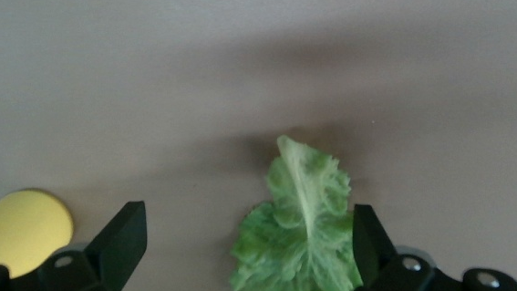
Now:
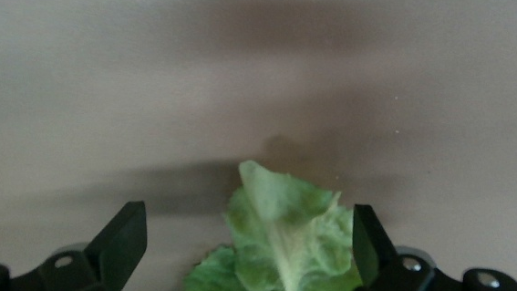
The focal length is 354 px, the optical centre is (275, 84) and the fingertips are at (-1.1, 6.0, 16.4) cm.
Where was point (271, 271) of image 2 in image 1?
[296, 214]
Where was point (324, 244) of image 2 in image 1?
[329, 194]
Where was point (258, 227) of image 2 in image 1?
[288, 183]
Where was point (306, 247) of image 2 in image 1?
[318, 194]
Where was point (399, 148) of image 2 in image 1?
[375, 132]
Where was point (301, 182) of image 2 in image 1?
[313, 150]
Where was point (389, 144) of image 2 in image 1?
[368, 129]
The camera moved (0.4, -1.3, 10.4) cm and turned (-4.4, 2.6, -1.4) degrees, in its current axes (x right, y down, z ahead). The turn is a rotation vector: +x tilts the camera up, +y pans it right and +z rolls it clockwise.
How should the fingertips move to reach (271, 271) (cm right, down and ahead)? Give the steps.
Same point in image 1: (296, 214)
Lens distortion: small
With the camera's turn undone = (296, 214) rotated by (4.4, -2.6, 1.4) degrees = (277, 184)
Shift in y = 184 − 271 = -87 px
Pixels from centre = 184 − 84 = 100 px
Depth = (focal length × move down − pixels from centre × move ahead) ÷ shift = (354 × (-1.3) − 100 × 10.4) ÷ (-87) = (-460.2 − 1040) ÷ (-87) = -1500.2 ÷ (-87) = 17.2 cm
Right of the camera = (x − centre x) × depth ÷ focal length = (271 − 275) × 17.2 ÷ 354 = -0.2 cm
Down from the camera = (y − centre y) × depth ÷ focal length = (271 − 84) × 17.2 ÷ 354 = 9.1 cm
Offset = (right, down, depth) − fingertips = (-0.2, 9.1, 17.2) − (-1.1, 6.0, 16.4) = (0.9, 3.1, 0.8) cm
Between the fingers? no
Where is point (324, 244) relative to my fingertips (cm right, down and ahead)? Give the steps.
Same point in image 1: (329, 194)
Lens distortion: small
With the camera's turn undone = (329, 194) rotated by (4.4, -2.6, 1.4) degrees = (309, 165)
Shift in y = 165 − 244 = -79 px
Pixels from centre = 165 − 84 = 81 px
Depth = (focal length × move down − pixels from centre × move ahead) ÷ shift = (354 × (-1.3) − 81 × 10.4) ÷ (-79) = (-460.2 − 842.4) ÷ (-79) = -1302.6 ÷ (-79) = 16.5 cm
Right of the camera = (x − centre x) × depth ÷ focal length = (324 − 275) × 16.5 ÷ 354 = 2.3 cm
Down from the camera = (y − centre y) × depth ÷ focal length = (244 − 84) × 16.5 ÷ 354 = 7.5 cm
Offset = (right, down, depth) − fingertips = (2.3, 7.5, 16.5) − (-1.1, 6.0, 16.4) = (3.4, 1.5, 0.1) cm
Between the fingers? maybe
